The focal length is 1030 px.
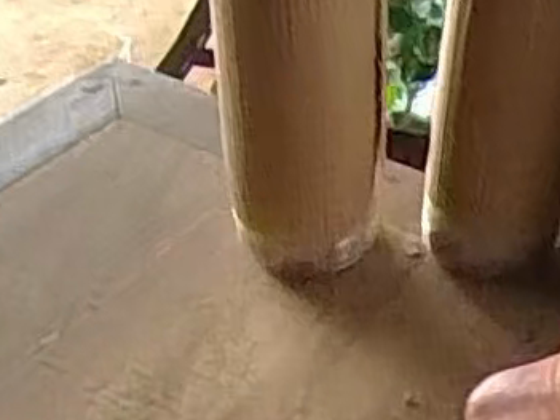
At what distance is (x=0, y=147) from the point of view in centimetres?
92.4

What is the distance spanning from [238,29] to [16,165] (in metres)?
0.326

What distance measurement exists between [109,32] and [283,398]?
1621 mm

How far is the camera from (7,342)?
2.392ft

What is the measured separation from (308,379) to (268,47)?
232 millimetres

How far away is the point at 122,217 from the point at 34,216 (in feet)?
0.225

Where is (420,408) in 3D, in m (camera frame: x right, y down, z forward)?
(0.095, 0.134, 0.701)

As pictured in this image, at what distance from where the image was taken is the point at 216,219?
861 millimetres

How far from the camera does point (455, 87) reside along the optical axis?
698 millimetres

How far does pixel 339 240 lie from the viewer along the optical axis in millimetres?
791

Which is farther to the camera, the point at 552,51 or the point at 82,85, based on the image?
the point at 82,85

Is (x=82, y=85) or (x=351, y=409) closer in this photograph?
(x=351, y=409)

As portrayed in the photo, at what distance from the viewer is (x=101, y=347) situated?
74.2cm

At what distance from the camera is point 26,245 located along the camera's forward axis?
2.641 feet

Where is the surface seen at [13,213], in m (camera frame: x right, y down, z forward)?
(-0.210, 0.002, 0.837)

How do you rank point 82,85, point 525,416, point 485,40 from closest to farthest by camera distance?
point 525,416
point 485,40
point 82,85

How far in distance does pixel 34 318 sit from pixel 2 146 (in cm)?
23.0

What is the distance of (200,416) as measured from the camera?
69.7 centimetres

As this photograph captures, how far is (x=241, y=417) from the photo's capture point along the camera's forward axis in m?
0.698

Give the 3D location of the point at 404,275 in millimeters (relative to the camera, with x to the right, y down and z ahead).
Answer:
(98, 51, 811)

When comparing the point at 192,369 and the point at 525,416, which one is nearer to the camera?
the point at 525,416

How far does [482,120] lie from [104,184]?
338 mm

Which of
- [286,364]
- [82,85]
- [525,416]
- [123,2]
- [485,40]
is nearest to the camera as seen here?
[525,416]
